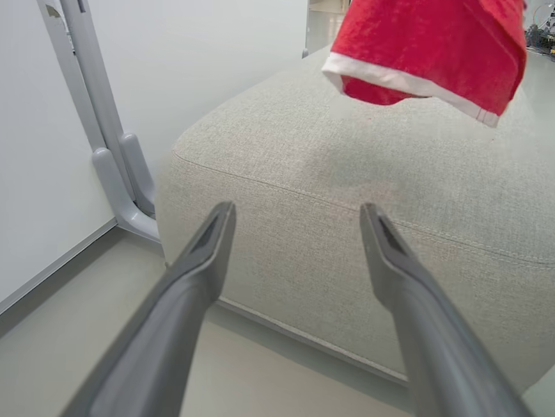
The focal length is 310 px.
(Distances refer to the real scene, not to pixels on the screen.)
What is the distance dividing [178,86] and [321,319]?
0.629 meters

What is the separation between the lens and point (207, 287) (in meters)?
0.082

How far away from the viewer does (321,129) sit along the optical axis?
41.1 centimetres

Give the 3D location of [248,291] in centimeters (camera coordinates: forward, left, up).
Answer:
(44.3, 3.9, -11.5)

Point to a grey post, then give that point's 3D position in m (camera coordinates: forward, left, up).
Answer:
[101,114], at (0.594, 0.334, 0.179)

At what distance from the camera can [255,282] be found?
422mm

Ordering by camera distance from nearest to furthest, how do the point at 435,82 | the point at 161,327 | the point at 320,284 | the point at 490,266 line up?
the point at 161,327 < the point at 435,82 < the point at 490,266 < the point at 320,284

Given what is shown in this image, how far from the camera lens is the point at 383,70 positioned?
23.8 cm

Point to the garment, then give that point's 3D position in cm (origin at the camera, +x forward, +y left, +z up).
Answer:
(430,33), at (22.3, -11.6, 13.2)

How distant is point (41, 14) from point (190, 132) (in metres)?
0.292

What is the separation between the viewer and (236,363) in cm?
52.8

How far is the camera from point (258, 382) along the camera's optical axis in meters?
0.507

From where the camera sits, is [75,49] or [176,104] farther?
[176,104]

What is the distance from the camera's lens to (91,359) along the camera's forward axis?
0.528 m

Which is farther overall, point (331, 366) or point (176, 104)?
point (176, 104)

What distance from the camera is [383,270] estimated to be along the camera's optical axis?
0.084 metres

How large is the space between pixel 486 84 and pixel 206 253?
0.256 metres

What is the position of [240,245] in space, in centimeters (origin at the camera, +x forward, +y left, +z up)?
(39.6, 4.5, -4.6)

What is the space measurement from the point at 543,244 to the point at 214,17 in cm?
83.2
